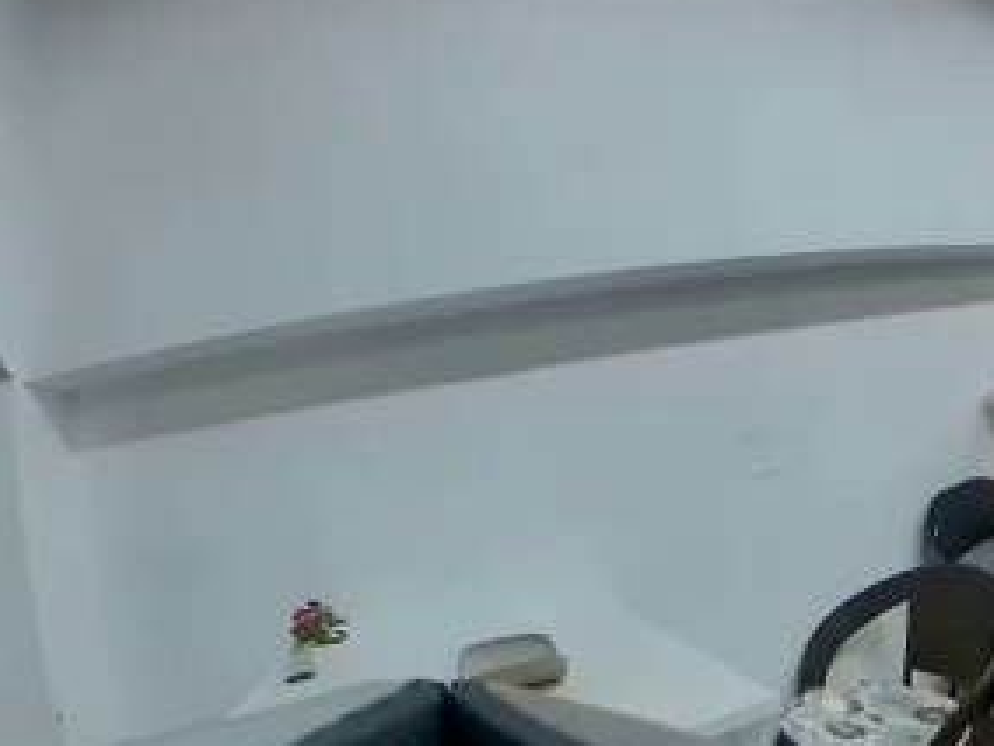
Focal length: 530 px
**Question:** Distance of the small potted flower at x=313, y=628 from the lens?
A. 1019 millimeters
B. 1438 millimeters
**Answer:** A.

